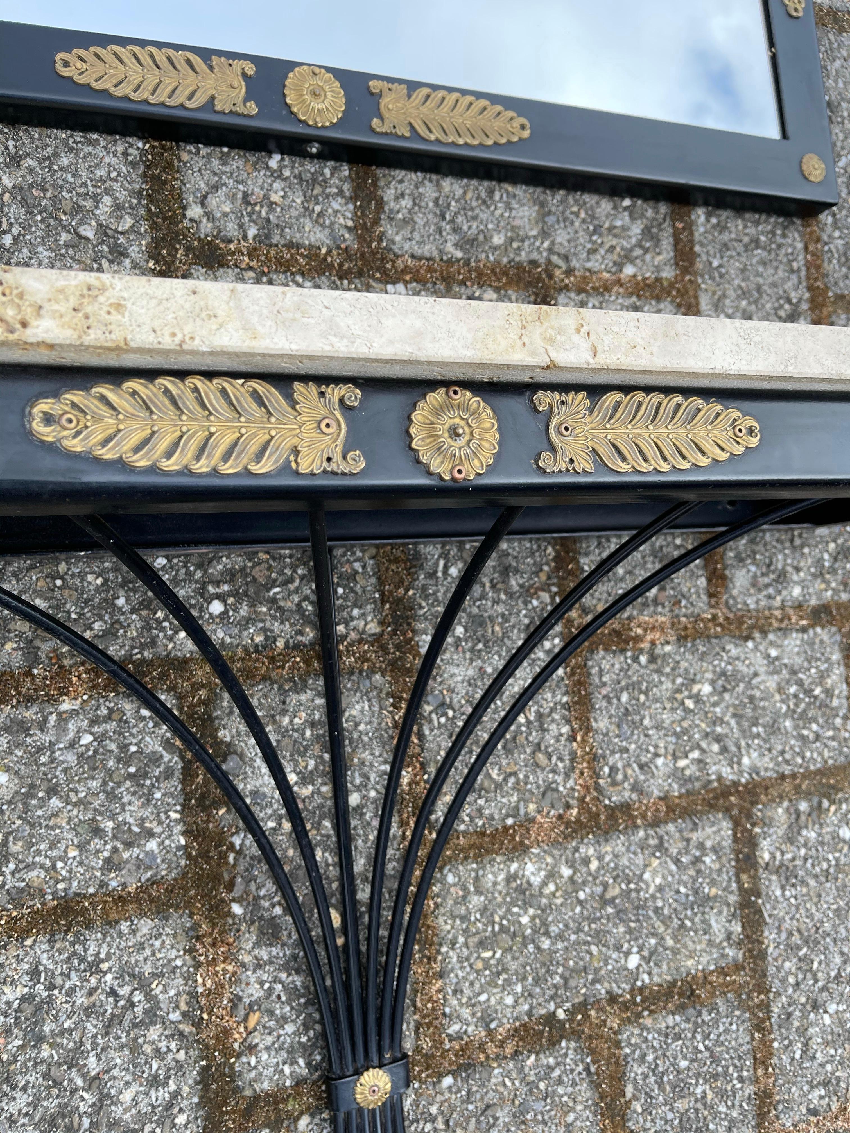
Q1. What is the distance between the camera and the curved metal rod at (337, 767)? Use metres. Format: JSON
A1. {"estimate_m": 0.682}

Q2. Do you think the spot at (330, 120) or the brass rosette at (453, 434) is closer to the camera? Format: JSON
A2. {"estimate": "brass rosette at (453, 434)"}

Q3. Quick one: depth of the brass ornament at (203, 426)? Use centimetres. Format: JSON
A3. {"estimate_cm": 49.1}

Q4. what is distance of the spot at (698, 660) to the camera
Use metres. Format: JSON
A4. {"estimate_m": 0.867}

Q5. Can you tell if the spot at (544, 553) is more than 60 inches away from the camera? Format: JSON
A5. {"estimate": false}

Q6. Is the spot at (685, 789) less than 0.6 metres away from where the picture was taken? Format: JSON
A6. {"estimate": false}

